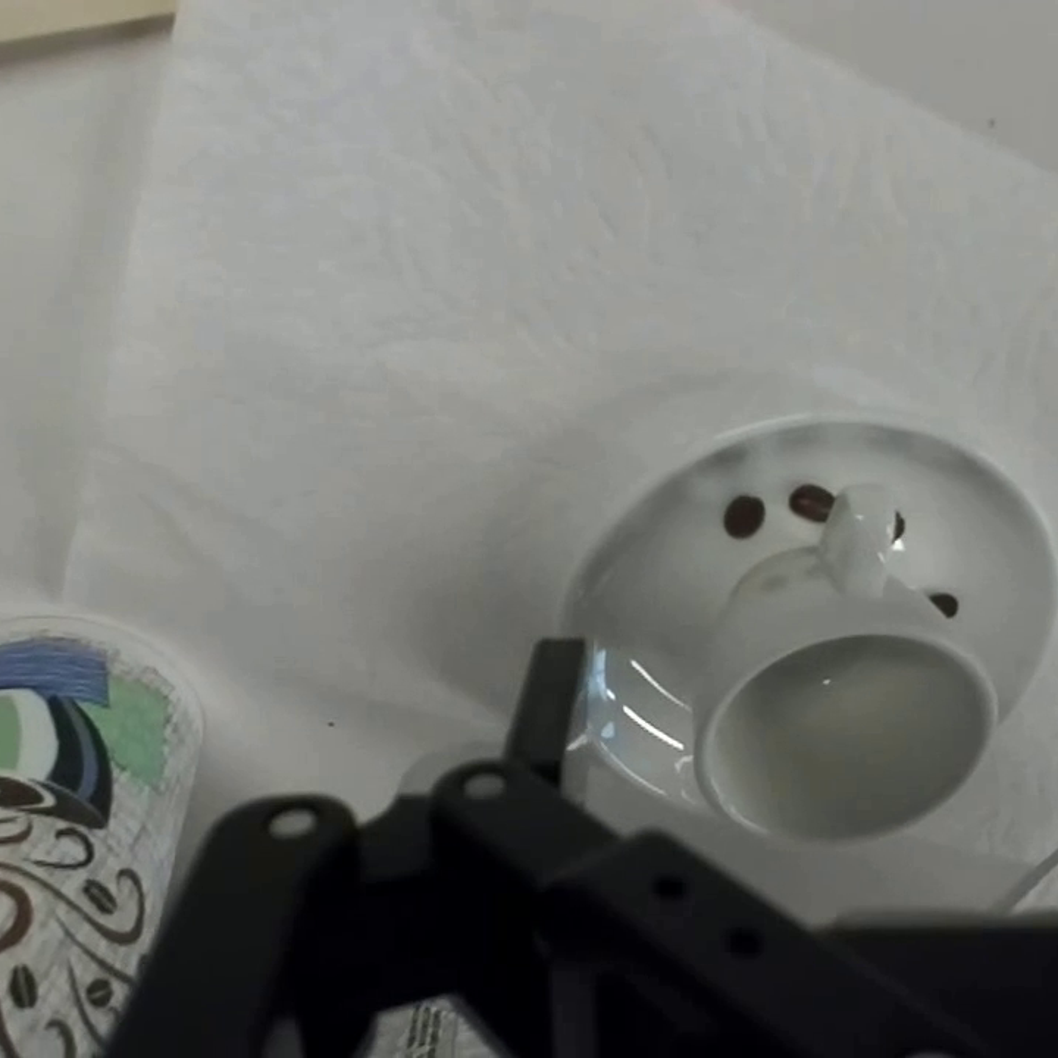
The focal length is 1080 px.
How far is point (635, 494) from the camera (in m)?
0.248
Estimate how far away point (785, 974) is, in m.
0.080
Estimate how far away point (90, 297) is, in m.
0.216
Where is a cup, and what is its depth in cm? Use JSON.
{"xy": [844, 710], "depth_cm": 23.1}
